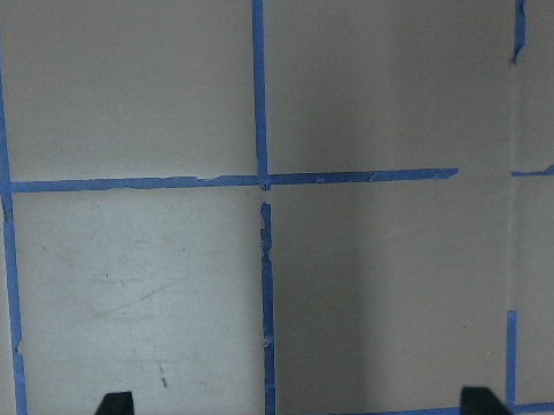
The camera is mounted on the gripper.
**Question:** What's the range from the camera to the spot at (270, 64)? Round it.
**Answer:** About 49 cm.

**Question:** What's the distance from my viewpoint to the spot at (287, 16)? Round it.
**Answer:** About 49 cm.

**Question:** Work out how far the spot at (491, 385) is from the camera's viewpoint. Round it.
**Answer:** About 54 cm.

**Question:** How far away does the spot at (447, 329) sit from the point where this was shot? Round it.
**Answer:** About 53 cm.

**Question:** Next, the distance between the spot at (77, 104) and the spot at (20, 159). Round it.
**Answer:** About 7 cm.

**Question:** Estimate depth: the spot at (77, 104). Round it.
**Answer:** About 48 cm.

